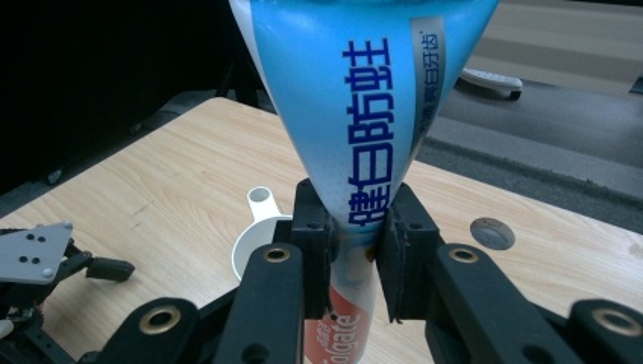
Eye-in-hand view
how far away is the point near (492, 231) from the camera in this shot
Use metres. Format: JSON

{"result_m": 0.392}

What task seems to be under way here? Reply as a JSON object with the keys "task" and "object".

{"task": "picking up or moving a tube, possibly to put it in the white cup", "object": "toothpaste tube"}

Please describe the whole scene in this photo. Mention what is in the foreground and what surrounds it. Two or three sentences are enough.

A black gripper is closed around a blue, white and red tube with Chinese writing on it, above a light wood-grain table. Behind it on the table is a white cup-like container with a handle, and part of another mechanical device shows at the left edge. The floor beyond the table is grey, and the upper left of the view is very dark.

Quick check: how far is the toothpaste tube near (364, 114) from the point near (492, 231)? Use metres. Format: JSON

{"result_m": 0.387}

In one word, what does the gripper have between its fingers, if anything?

Toothpaste

